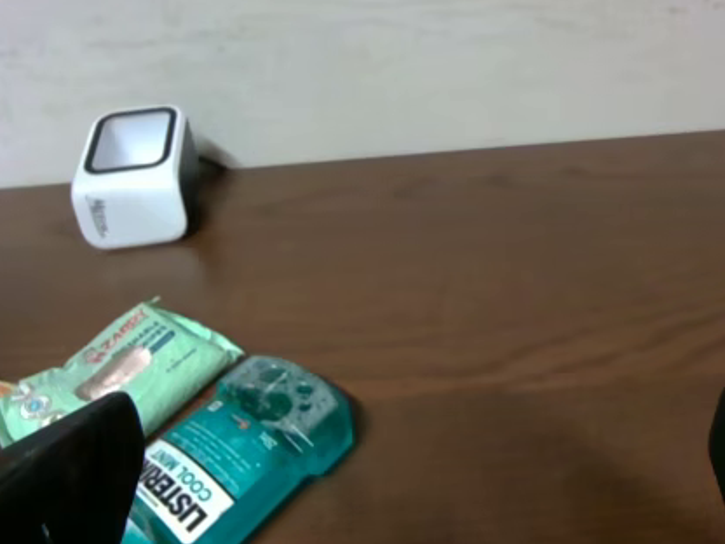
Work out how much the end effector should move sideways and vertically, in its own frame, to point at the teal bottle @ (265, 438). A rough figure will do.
left by 0.07 m, down by 0.12 m

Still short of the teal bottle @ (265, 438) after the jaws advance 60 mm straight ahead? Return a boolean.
true

